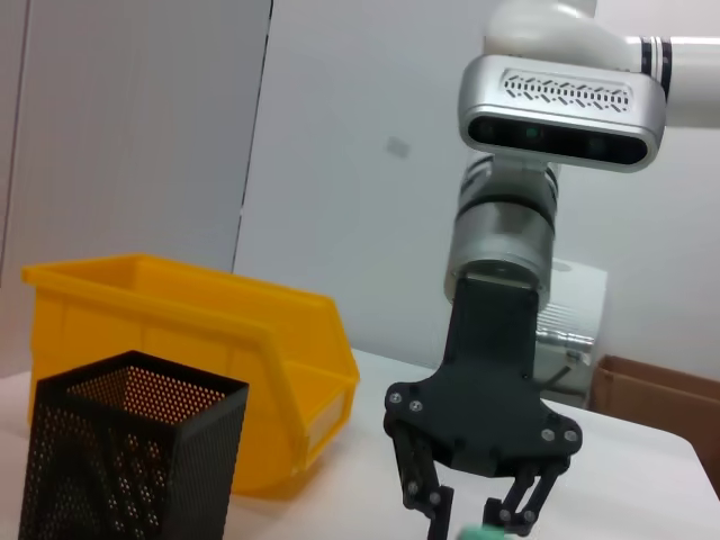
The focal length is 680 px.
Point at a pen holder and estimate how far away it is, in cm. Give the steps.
Position in the image: (125, 461)
Edges: (29, 439), (236, 464)
Size in the image = sqrt((236 - 29)^2 + (464 - 439)^2) = 209 px
Physical size: about 9.8 cm
Distance from the camera = focal length * physical size / size in the image = 680 * 9.8 / 209 = 31.9 cm
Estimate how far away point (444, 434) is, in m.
0.330
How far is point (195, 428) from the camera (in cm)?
30.2
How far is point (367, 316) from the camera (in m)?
0.925
